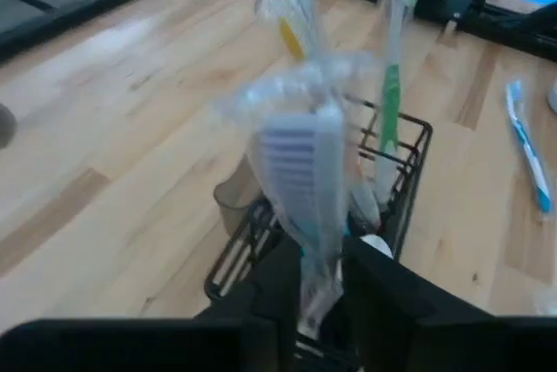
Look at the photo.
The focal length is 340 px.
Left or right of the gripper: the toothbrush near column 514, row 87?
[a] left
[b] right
b
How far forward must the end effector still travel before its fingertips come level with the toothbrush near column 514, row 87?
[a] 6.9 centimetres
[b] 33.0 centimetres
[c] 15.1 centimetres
b
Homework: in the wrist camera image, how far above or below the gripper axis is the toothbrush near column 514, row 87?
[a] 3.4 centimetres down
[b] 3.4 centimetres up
b
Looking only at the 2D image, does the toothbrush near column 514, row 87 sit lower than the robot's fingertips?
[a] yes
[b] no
b
